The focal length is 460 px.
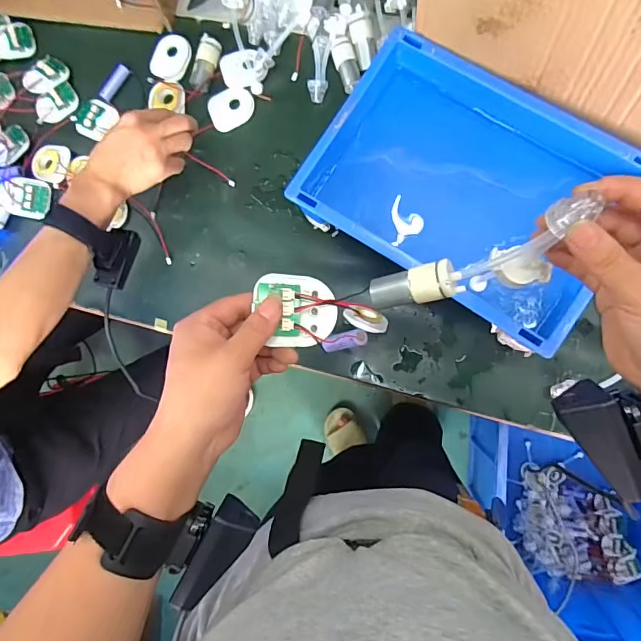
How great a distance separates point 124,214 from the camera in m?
0.593

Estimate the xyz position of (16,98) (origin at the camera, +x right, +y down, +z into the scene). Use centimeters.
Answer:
(-41.6, -30.4, 62.7)

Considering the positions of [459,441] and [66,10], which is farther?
[459,441]

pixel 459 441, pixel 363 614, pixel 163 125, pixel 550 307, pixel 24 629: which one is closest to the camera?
pixel 363 614

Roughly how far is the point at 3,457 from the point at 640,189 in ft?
2.924

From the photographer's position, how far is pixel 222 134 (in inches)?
23.14

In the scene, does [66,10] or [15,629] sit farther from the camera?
[66,10]

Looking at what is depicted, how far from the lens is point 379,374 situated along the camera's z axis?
53.0 centimetres

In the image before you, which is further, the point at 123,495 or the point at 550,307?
the point at 550,307

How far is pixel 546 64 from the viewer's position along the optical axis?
43.7 cm

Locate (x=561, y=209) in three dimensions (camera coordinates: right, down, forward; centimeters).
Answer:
(13.0, -6.0, 24.7)

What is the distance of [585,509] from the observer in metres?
1.137

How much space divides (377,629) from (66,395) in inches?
30.75

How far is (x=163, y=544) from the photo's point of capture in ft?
0.912

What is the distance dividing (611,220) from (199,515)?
30.7 centimetres

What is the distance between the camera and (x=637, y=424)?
25.7 centimetres

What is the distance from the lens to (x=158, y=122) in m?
0.500

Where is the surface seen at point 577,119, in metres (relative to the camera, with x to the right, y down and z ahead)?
(0.257, -0.200, 0.457)

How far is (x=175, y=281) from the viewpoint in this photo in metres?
0.586

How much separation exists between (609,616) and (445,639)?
3.668ft

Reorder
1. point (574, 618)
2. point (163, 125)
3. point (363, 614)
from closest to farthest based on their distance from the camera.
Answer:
point (363, 614), point (163, 125), point (574, 618)

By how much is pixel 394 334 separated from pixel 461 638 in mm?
363

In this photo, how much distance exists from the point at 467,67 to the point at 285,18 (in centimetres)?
22.7
